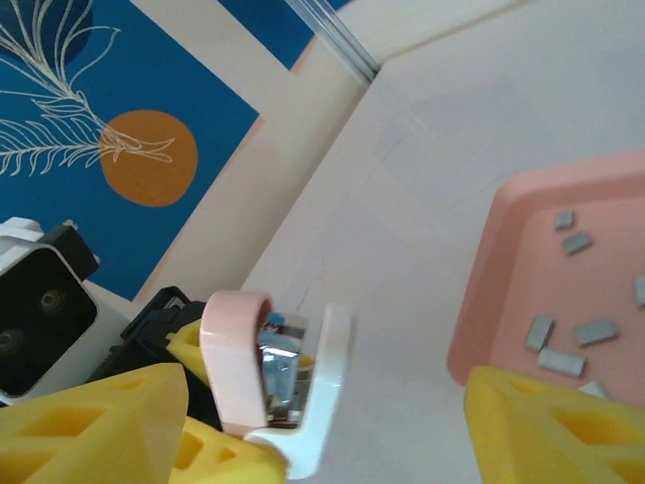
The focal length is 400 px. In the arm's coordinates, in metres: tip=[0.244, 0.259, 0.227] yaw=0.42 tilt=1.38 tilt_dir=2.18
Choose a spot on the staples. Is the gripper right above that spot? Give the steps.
Staples: pixel (601, 331)
Where the gripper would land: below the image
Error right in the image ≈ 0.042 m
Error up in the image ≈ 0.102 m
Image right, in the arm's axes = (cos(yaw), sin(yaw)) = (cos(0.42), sin(0.42)) = (0.913, 0.408)
Image up, in the arm's axes = (-sin(yaw), cos(yaw)) = (-0.408, 0.913)
Move = error right · image right + error up · image up = 0.042 · (0.913, 0.408) + 0.102 · (-0.408, 0.913) = (-0.003, 0.110) m
New position = tip + move = (0.244, 0.259) + (-0.003, 0.110) = (0.241, 0.369) m
Distance to move = √((-0.003)² + 0.110²) = 0.110 m
Lined up (within 0.02 m)? 0.110 ≥ 0.02, so no
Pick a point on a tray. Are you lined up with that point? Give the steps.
Tray: pixel (484, 292)
Where the gripper would land: below the image
Error right in the image ≈ -0.011 m
Error up in the image ≈ 0.154 m
Image right, in the arm's axes = (cos(yaw), sin(yaw)) = (cos(0.42), sin(0.42)) = (0.913, 0.408)
Image up, in the arm's axes = (-sin(yaw), cos(yaw)) = (-0.408, 0.913)
Move = error right · image right + error up · image up = -0.011 · (0.913, 0.408) + 0.154 · (-0.408, 0.913) = (-0.073, 0.136) m
New position = tip + move = (0.244, 0.259) + (-0.073, 0.136) = (0.171, 0.395) m
Distance to move = √((-0.073)² + 0.136²) = 0.154 m
Lined up (within 0.02 m)? 0.154 ≥ 0.02, so no
